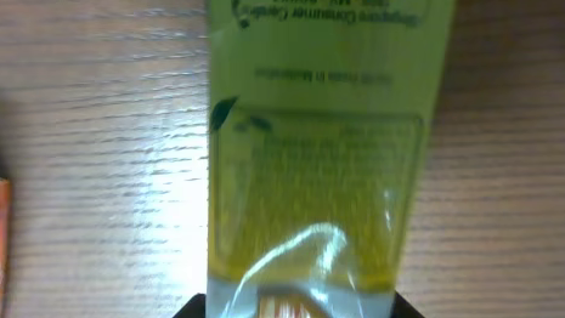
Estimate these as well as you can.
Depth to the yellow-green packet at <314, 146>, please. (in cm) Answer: 6.1
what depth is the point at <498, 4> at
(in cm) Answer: 10.6
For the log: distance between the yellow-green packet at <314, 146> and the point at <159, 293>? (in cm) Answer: 11.1
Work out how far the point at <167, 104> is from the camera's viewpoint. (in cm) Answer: 11.9
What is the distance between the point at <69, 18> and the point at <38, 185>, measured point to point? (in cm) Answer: 5.6
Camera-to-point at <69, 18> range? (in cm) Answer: 11.1
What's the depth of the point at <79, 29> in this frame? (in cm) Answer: 11.2
